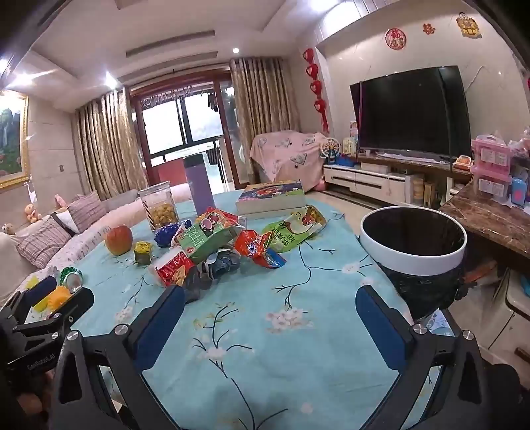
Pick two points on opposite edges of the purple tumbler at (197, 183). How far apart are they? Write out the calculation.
Physical size ~ 5.8 cm
Endpoints: (189, 186), (209, 181)
Size in pixels = sqrt((209 - 189)**2 + (186 - 181)**2) = 21 px
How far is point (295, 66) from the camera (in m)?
2.335
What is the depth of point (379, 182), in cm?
148.3
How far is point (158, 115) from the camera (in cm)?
311.5
